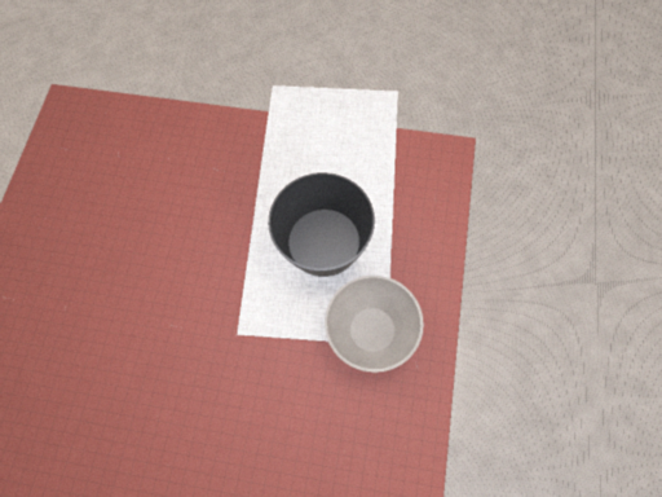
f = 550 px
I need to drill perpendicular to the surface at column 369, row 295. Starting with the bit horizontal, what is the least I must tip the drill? 38°
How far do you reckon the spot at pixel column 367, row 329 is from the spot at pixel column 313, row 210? 23.7 centimetres
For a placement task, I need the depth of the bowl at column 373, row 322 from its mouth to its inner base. 5.4 centimetres
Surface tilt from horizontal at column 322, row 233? 0°
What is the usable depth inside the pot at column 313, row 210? 9.4 centimetres
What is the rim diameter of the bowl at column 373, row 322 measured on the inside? 14.6 centimetres
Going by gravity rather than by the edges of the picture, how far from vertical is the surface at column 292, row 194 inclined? 12°
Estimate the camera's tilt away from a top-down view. 21°
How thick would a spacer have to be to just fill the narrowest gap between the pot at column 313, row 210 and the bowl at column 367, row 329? 2.2 centimetres
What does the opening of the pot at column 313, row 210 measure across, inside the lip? 16.6 centimetres
